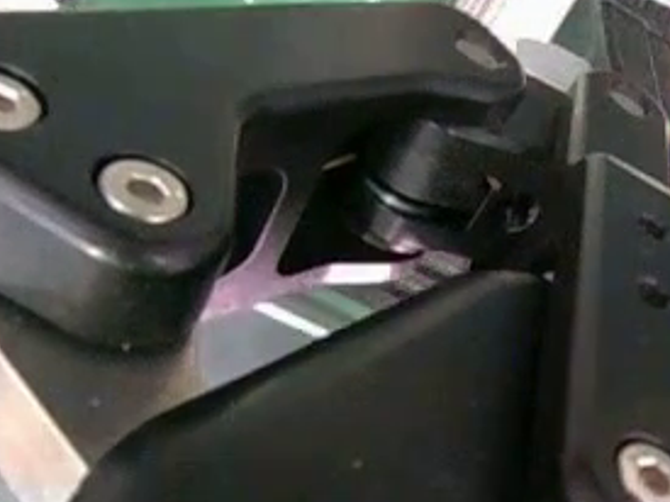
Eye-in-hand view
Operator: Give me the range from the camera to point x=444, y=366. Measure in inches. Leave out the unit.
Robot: 2.8
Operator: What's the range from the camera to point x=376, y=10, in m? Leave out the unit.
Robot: 0.106
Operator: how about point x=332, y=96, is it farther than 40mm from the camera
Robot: yes
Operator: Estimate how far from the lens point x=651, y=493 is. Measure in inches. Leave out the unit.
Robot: 2.3
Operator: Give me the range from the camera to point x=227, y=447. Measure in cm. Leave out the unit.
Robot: 6.1
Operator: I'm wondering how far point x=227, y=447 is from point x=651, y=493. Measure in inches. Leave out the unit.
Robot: 1.1
